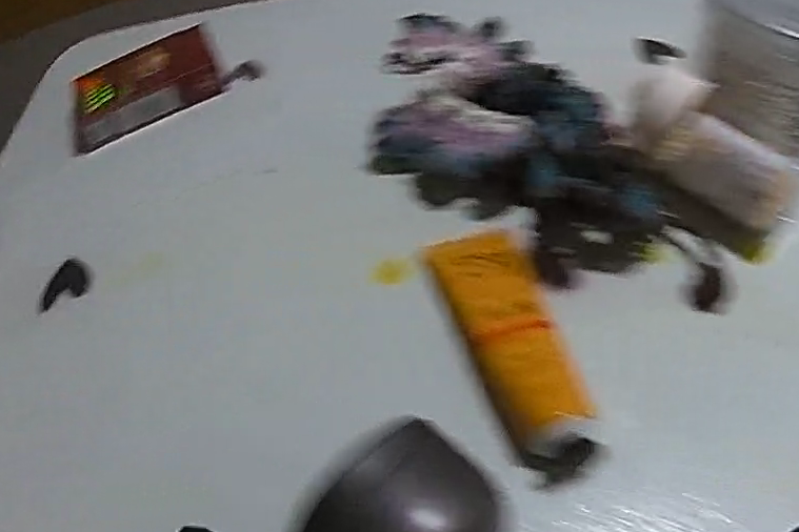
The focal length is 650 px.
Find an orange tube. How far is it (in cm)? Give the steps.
Location: (508, 342)
Edge pixels: (477, 373), (561, 334)
Size in pixels = √((561 − 477)² + (373 − 334)²) = 93 px
Real size ≈ 3.3 cm
Distance from the camera = focal length × real size / size in pixels = 650 × 3.3 / 93 = 23.1 cm
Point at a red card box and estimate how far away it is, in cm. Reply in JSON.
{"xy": [141, 98], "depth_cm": 29.5}
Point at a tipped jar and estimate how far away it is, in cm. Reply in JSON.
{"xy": [712, 154], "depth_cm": 25.3}
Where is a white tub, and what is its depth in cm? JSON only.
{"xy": [778, 61], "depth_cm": 24.7}
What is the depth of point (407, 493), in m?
0.154
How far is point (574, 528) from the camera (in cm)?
20.6
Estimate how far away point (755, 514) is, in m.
0.209
